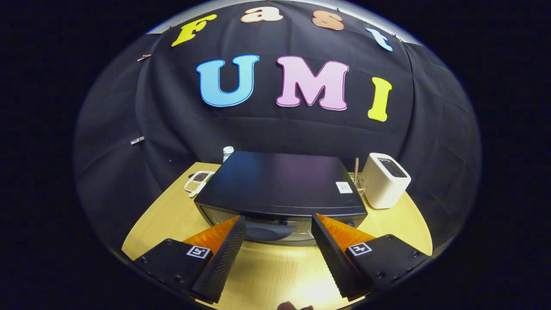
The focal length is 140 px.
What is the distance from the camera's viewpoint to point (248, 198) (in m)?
0.243

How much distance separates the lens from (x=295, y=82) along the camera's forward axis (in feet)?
2.031

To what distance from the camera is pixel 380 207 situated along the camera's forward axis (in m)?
0.379

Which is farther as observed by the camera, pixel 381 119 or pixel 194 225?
pixel 381 119

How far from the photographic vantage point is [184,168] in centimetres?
82.9

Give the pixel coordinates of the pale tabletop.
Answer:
(275, 275)

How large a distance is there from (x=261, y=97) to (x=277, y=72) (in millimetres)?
175

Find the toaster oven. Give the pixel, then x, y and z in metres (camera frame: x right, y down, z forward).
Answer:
(280, 181), at (0.002, 0.048, 0.289)

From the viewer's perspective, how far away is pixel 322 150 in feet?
2.661

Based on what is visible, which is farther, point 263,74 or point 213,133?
point 213,133

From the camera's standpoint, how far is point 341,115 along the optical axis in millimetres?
699

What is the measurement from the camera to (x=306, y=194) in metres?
0.252

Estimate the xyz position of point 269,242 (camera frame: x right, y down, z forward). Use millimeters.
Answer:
(-25, 235, 299)

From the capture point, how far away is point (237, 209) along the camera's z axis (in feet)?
0.716

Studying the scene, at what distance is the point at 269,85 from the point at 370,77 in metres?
0.611

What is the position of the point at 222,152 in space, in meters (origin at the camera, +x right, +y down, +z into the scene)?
(-0.345, -0.056, 0.814)

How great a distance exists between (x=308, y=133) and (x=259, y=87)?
391 millimetres

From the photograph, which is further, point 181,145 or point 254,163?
point 181,145

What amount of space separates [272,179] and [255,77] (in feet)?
2.059
